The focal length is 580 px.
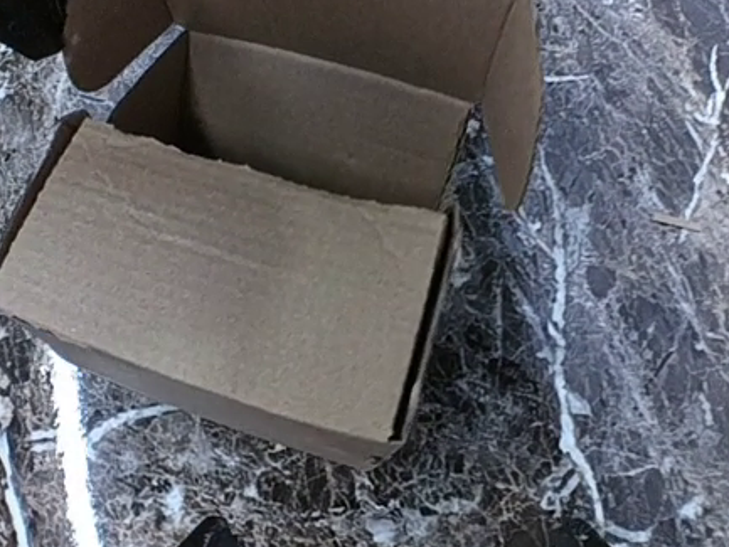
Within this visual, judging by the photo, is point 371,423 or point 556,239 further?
point 556,239

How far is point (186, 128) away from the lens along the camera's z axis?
198 millimetres

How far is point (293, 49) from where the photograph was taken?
173 mm

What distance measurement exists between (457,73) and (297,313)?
0.090 metres

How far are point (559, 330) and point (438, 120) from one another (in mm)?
113

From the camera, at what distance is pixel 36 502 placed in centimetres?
19.6

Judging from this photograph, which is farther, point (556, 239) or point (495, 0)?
point (556, 239)

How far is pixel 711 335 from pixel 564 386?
3.39 inches

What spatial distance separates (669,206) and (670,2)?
7.00 inches

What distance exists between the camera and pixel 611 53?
0.306 meters

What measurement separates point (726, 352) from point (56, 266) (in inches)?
10.96

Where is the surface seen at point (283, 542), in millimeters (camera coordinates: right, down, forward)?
(-31, 102, 201)

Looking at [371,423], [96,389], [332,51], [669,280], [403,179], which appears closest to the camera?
[371,423]

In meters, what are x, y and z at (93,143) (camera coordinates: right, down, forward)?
(-0.073, -0.034, 0.141)

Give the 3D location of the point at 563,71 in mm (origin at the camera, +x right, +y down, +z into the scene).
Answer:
(111, -113, 296)

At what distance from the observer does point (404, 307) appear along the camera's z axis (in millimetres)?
131

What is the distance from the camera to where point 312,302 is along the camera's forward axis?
0.426 ft

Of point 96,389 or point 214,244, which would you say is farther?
point 96,389

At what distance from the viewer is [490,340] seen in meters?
0.236

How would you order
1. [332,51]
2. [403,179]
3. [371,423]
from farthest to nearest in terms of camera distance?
1. [403,179]
2. [332,51]
3. [371,423]

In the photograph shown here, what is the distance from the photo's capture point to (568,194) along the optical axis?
0.872 feet

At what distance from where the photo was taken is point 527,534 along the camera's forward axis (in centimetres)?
20.8

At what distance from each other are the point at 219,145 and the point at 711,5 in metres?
0.369
